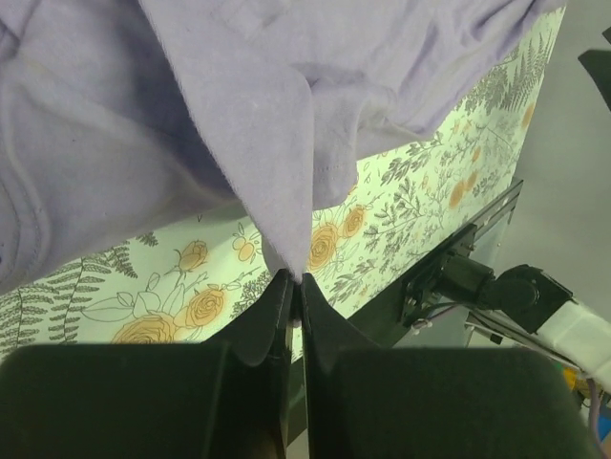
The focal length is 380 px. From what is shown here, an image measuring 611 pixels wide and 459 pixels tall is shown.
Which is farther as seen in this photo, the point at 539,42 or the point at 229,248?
the point at 539,42

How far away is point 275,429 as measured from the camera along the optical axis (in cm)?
6.6

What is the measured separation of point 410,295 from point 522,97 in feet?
1.039

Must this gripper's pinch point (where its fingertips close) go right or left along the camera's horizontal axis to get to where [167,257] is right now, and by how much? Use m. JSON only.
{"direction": "left", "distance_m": 0.067}

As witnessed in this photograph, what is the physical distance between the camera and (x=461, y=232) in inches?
21.32

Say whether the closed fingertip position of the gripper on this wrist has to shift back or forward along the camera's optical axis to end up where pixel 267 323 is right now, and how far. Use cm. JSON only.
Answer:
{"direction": "back", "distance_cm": 5.9}

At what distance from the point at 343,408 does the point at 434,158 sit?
39.1 cm

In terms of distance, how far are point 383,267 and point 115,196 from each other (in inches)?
11.61

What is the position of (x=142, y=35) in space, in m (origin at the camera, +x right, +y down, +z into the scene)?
(-0.058, -0.073, 0.138)

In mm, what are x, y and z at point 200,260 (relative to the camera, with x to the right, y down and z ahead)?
(-56, 16, 215)

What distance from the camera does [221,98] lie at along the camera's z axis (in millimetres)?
143

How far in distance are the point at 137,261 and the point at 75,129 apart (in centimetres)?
7.1

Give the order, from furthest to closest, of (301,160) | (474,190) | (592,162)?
(592,162)
(474,190)
(301,160)

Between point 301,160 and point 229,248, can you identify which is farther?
point 229,248

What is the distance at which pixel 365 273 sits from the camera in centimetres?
37.2

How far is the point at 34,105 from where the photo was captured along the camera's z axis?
0.124 meters

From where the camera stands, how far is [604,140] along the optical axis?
1.830ft

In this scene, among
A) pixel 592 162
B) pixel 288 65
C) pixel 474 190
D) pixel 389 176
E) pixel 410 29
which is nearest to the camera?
pixel 288 65

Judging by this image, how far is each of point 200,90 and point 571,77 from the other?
632 millimetres

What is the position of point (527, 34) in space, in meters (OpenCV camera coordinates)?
(0.273, -0.235, 0.439)

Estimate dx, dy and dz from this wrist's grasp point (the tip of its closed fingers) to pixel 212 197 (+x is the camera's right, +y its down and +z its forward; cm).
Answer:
(-4.1, -3.6, 3.8)

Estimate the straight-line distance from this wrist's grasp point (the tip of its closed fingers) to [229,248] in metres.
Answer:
0.087

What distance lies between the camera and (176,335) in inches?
8.75

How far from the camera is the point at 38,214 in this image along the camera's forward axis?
14.3 cm

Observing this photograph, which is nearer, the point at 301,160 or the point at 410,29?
the point at 301,160

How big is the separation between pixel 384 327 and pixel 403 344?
0.106m

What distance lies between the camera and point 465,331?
2.767 ft
